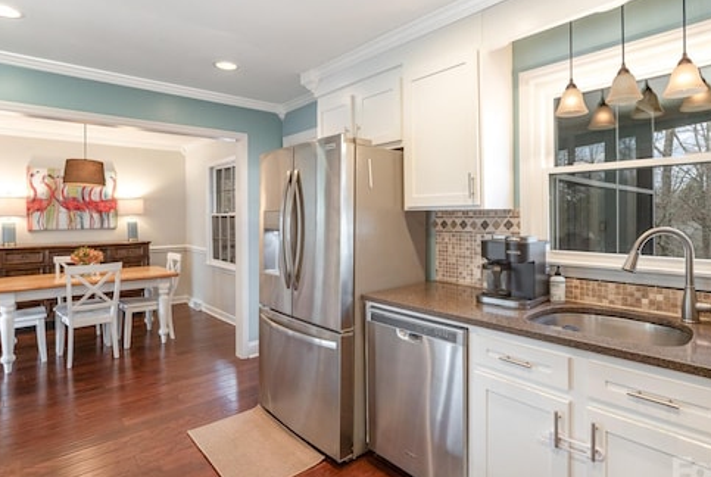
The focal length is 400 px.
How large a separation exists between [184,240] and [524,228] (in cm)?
565

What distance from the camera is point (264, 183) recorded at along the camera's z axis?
278 centimetres

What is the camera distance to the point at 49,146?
5303 millimetres

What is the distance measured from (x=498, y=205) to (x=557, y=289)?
53 centimetres

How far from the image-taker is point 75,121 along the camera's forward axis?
124 inches

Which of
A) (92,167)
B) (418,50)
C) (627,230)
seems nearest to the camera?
(627,230)

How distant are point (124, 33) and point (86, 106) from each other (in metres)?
0.98

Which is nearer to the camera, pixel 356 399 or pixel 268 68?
pixel 356 399

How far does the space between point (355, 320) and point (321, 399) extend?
525mm

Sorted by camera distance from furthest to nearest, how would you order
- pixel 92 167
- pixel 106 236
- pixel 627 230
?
pixel 106 236 > pixel 92 167 > pixel 627 230

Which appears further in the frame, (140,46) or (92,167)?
(92,167)

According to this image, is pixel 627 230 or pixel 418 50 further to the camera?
pixel 418 50

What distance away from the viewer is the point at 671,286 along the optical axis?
182 cm

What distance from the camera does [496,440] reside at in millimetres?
1735

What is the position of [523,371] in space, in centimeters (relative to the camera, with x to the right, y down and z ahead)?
(67, 53, 164)

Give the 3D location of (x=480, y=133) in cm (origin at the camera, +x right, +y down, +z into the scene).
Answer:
(66, -56, 210)

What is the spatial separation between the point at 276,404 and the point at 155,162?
4.85m

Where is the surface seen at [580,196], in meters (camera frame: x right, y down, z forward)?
(1.20, -0.23, 2.15)

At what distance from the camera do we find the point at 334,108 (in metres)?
3.00

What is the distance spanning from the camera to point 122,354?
164 inches

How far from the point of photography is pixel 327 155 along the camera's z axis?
7.45 feet

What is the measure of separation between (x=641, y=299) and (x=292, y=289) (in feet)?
6.06

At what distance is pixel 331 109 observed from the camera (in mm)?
3031
